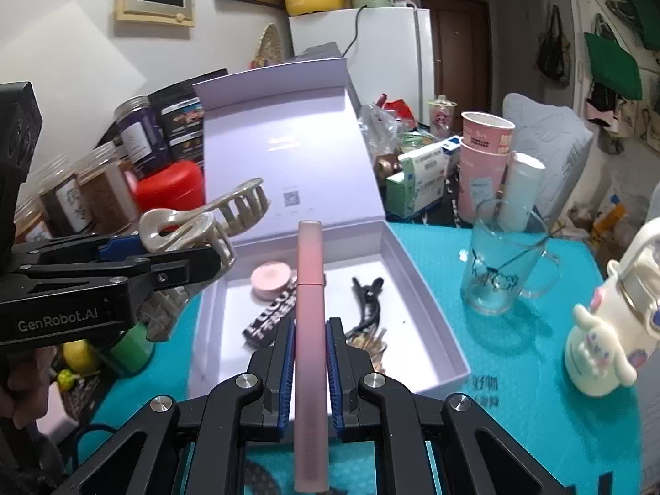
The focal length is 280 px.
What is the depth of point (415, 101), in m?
0.858
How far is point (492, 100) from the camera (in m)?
2.654
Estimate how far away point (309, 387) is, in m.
0.101
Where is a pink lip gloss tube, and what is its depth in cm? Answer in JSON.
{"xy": [311, 412], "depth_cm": 9.6}
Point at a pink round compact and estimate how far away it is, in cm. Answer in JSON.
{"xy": [271, 278], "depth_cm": 33.4}
